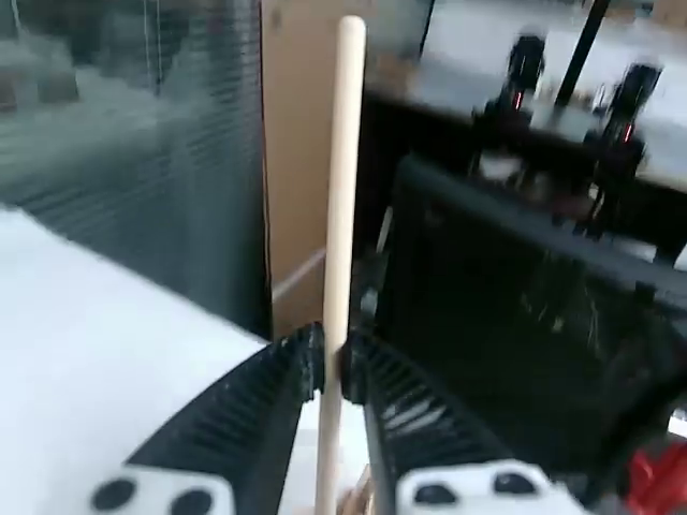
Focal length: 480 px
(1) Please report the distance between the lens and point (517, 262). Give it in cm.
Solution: approximately 55.0 cm
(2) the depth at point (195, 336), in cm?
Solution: approximately 50.7 cm
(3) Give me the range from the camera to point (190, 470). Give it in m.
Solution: approximately 0.081 m
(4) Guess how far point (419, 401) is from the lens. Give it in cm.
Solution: approximately 10.2 cm
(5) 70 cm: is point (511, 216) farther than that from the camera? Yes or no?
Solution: no
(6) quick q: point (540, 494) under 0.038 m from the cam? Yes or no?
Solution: no
